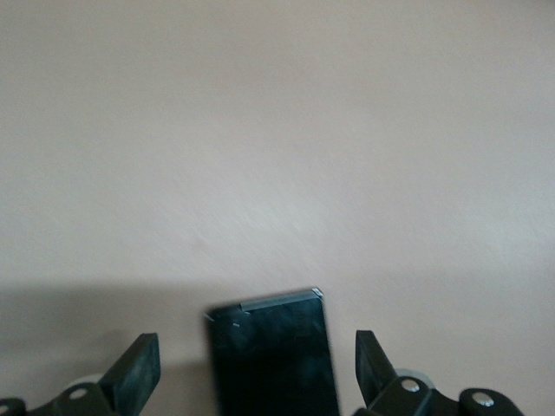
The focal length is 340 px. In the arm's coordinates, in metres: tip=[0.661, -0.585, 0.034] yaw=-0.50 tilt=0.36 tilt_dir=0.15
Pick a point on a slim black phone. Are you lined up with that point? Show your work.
Slim black phone: pixel (269, 341)
Going straight down, the gripper lands at: (244, 323)
Gap right in the picture: about 0.014 m
Gap up in the picture: about -0.012 m
Picture right, in the arm's axes = (cos(yaw), sin(yaw)) = (cos(-0.50), sin(-0.50)) = (0.878, -0.479)
Picture up, in the arm's axes = (-sin(yaw), cos(yaw)) = (0.479, 0.878)
Move = gap right * picture right + gap up * picture up = 0.014 * (0.878, -0.479) + (-0.012) * (0.479, 0.878) = (0.007, -0.017) m
Target = tip + move = (0.661, -0.585) + (0.007, -0.017) = (0.668, -0.602) m
Distance to move = sqrt(0.007^2 + (-0.017)^2) = 0.018 m
Lined up (within 0.02 m)? 0.018 < 0.02, so yes
